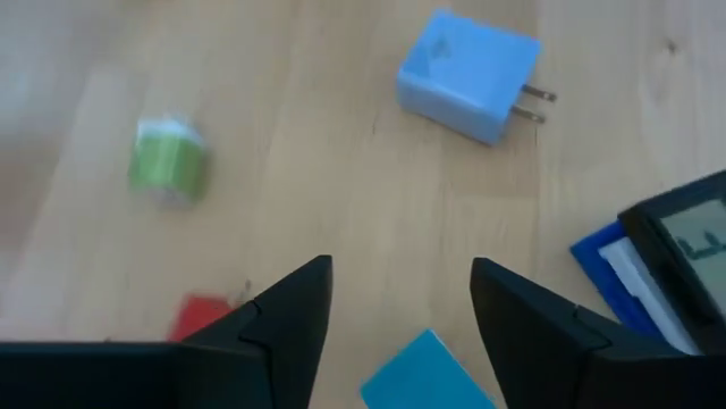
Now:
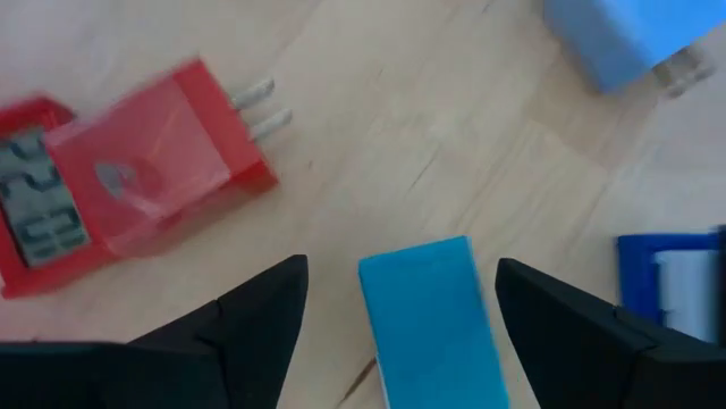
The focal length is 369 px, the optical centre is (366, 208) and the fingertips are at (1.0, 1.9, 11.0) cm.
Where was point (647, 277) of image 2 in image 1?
[606, 274]
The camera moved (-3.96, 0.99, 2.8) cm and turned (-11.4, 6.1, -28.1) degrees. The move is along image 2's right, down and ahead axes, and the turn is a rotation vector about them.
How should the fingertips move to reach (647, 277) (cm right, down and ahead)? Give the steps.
Match in image 1: (606, 274)
Lens distortion: small
Without the rotation = (606, 274) rotated by (11.4, -6.1, 28.1) degrees = (511, 287)
Parallax in x = 511 - 647 = -136 px
Pixels from centre = 511 - 366 = 145 px
Depth = (focal length * move right - pixels from centre * move ahead) / parallax = (369 * (-3.96) - 145 * 2.8) / (-136) = (-1461.24 - 406) / (-136) = -1867.24 / (-136) = 13.7 cm
Right of the camera: about 10.6 cm
Down from the camera: about 2.6 cm
From the fingertips = (right, down, depth) - fingertips = (10.6, 2.6, 13.7) - (1.0, 1.9, 11.0) = (9.6, 0.7, 2.7) cm
Between the fingers? no
